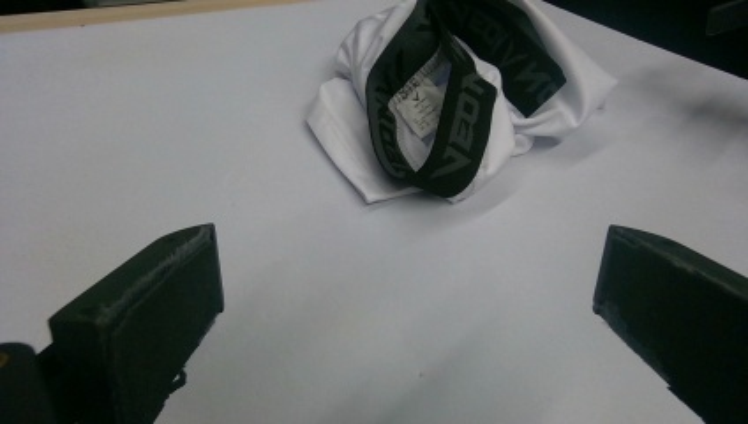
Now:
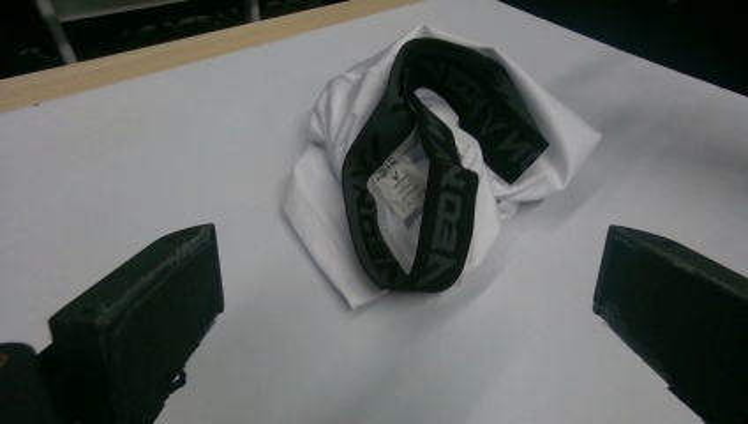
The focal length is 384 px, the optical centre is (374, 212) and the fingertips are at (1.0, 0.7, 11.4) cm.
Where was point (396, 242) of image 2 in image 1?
[412, 157]
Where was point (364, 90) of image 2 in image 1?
[391, 20]
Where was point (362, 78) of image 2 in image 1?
[389, 14]
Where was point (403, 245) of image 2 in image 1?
[419, 158]
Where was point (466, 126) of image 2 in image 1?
[487, 59]
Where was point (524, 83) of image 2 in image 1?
[545, 26]
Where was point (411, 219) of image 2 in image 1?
[429, 137]
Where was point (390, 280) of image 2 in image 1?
[406, 177]
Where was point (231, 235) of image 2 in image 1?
[257, 149]
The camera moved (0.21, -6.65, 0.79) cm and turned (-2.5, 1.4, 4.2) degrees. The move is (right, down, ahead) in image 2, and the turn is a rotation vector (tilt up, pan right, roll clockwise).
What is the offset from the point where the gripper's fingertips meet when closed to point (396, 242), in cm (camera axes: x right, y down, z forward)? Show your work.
In image 1: (412, 157)
Lens distortion: small
With the camera's turn undone = (412, 157) rotated by (2.5, -1.4, -4.2) degrees = (398, 138)
Disparity in y = 138 − 242 = -104 px
Pixels from centre = 138 − 212 = -74 px
Depth = (focal length × move down − pixels from centre × move ahead) ÷ disparity = (384 × (-6.65) − (-74) × 0.79) ÷ (-104) = (-2553.6 − (-58.46)) ÷ (-104) = -2495.14 ÷ (-104) = 24.0 cm
Right of the camera = (x − centre x) × depth ÷ focal length = (396 − 374) × 24.0 ÷ 384 = 1.4 cm
Down from the camera = (y − centre y) × depth ÷ focal length = (242 − 212) × 24.0 ÷ 384 = 1.9 cm
Offset = (right, down, depth) − fingertips = (1.4, 1.9, 24.0) − (1.0, 0.7, 11.4) = (0.4, 1.2, 12.6) cm
Between the fingers? no
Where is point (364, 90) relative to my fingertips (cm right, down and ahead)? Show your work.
In image 1: (391, 20)
Lens distortion: small
With the camera's turn undone = (391, 20) rotated by (2.5, -1.4, -4.2) degrees = (367, -2)
Disparity in y = -2 − 90 = -92 px
Pixels from centre = -2 − 212 = -214 px
Depth = (focal length × move down − pixels from centre × move ahead) ÷ disparity = (384 × (-6.65) − (-214) × 0.79) ÷ (-92) = (-2553.6 − (-169.06)) ÷ (-92) = -2384.54 ÷ (-92) = 25.9 cm
Right of the camera = (x − centre x) × depth ÷ focal length = (364 − 374) × 25.9 ÷ 384 = -0.7 cm
Down from the camera = (y − centre y) × depth ÷ focal length = (90 − 212) × 25.9 ÷ 384 = -8.2 cm
Offset = (right, down, depth) − fingertips = (-0.7, -8.2, 25.9) − (1.0, 0.7, 11.4) = (-1.7, -8.9, 14.5) cm
Between the fingers? no
